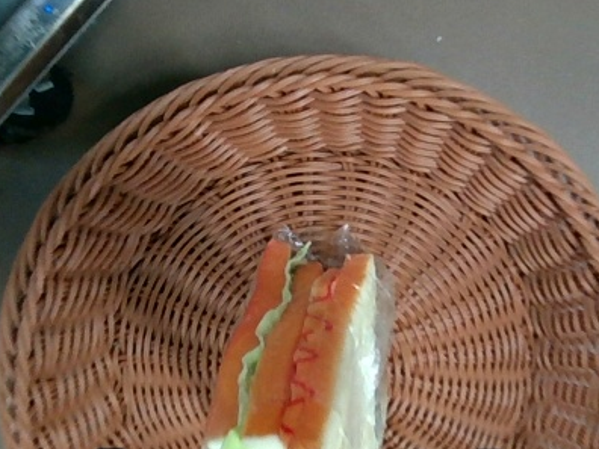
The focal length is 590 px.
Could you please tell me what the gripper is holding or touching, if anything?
No gripper fingers are clearly visible, and nothing appears to be held.
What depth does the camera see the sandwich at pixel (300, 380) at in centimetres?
19.9 cm
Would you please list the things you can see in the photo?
I can see a round brown woven basket, a sandwich in clear plastic wrap, a grey surface, and part of a dark object with a metallic edge in the top left corner.
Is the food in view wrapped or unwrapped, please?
Wrapped in clear plastic
